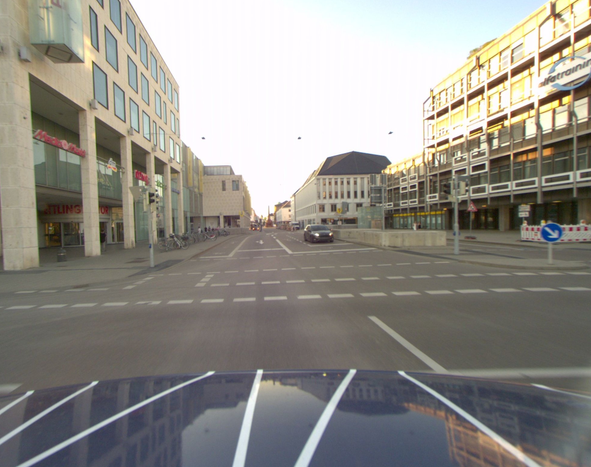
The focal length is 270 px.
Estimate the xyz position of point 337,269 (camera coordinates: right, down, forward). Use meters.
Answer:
(1.41, 1.30, 10.30)

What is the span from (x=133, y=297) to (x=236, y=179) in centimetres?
6177

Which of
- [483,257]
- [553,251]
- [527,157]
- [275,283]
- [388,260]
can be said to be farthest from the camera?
[527,157]

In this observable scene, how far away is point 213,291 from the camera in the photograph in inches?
289

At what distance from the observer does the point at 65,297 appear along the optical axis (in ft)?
22.2

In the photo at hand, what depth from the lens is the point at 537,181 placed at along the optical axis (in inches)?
1095

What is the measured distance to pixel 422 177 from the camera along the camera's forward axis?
47037 millimetres

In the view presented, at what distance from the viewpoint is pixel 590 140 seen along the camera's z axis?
25.0 m

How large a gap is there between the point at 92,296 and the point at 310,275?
6.50 metres

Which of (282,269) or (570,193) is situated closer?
(282,269)

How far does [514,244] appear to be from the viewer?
19260mm

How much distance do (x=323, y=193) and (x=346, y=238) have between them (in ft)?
149

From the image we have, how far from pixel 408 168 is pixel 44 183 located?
52.4 meters

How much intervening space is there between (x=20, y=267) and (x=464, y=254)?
20.4 metres

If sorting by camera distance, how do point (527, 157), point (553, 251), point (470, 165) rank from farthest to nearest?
1. point (470, 165)
2. point (527, 157)
3. point (553, 251)

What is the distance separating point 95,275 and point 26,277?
275cm

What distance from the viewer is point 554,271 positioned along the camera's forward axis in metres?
9.11

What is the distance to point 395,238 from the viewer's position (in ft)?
54.4

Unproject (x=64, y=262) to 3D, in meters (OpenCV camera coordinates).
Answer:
(-12.76, 1.62, 13.58)

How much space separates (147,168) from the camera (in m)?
25.4

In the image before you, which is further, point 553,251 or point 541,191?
point 541,191

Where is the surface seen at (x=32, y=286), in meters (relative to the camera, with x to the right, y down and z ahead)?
(-8.87, 1.80, 8.16)

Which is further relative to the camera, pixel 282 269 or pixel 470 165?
pixel 470 165
